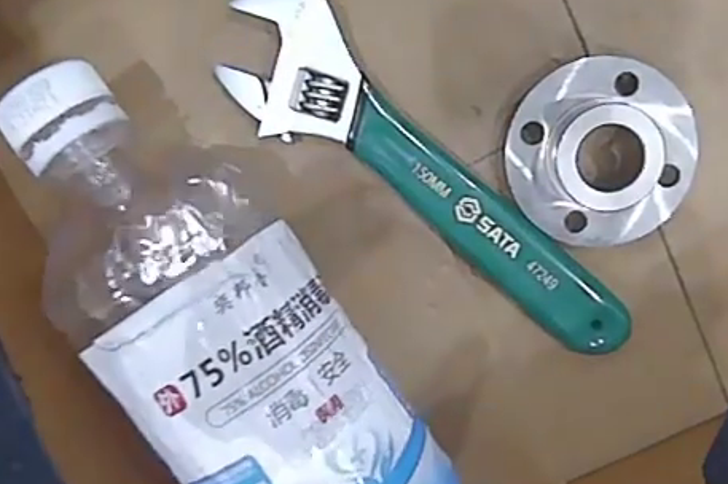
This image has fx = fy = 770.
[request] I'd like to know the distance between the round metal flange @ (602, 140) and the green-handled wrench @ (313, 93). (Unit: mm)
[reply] ~86mm.
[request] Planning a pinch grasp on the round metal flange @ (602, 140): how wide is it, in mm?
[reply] ~57mm.
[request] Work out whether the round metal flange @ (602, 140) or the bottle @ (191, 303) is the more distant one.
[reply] The round metal flange.
